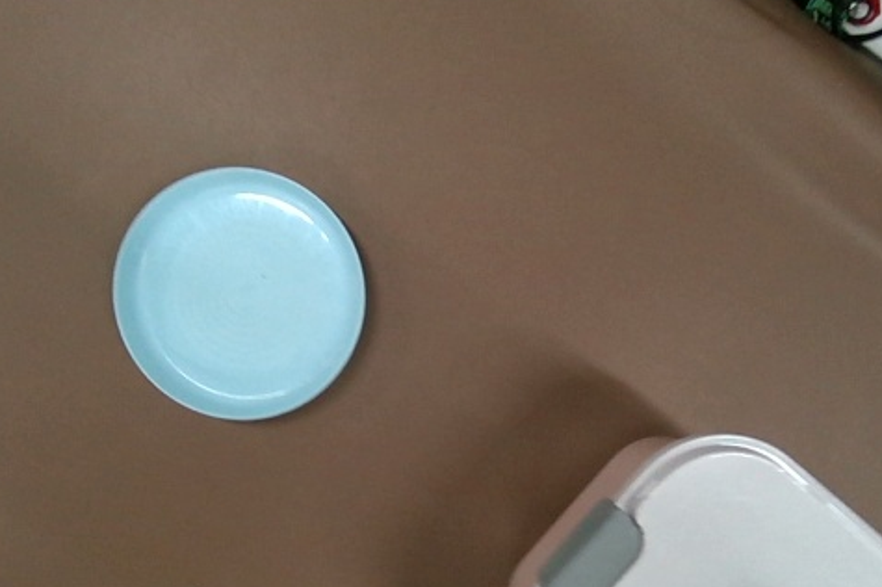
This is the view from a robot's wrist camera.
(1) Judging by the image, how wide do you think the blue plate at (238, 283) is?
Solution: 186 mm
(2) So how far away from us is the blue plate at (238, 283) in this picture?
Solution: 545 mm
